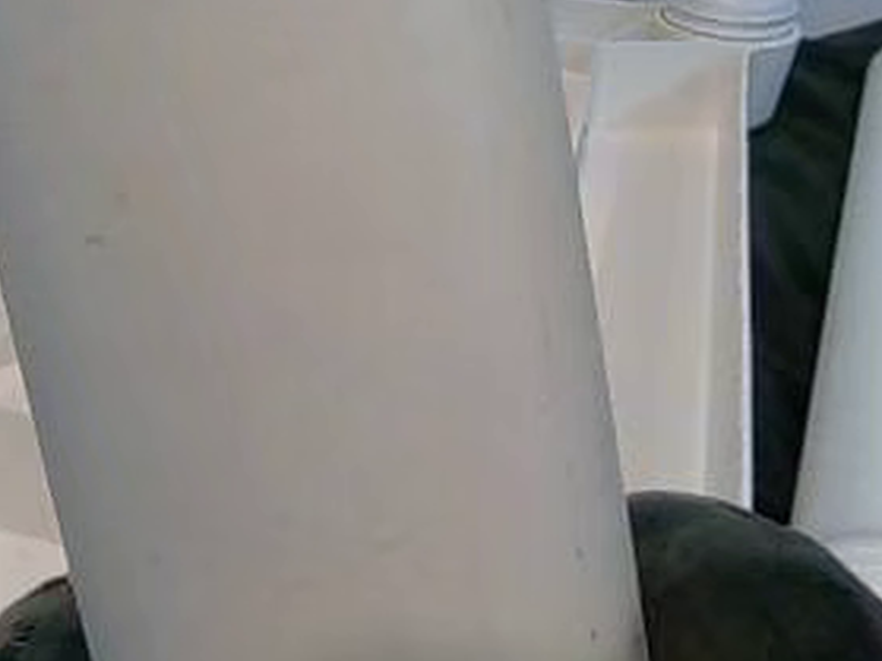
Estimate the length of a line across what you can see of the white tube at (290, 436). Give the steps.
Actual size ~ 3.2 cm
Endpoints: (53, 475), (602, 387)
Size in pixels = sqrt((602 - 53)**2 + (475 - 387)**2) = 556 px
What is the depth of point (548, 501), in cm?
7.0
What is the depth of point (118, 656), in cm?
7.3
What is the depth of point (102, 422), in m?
0.07
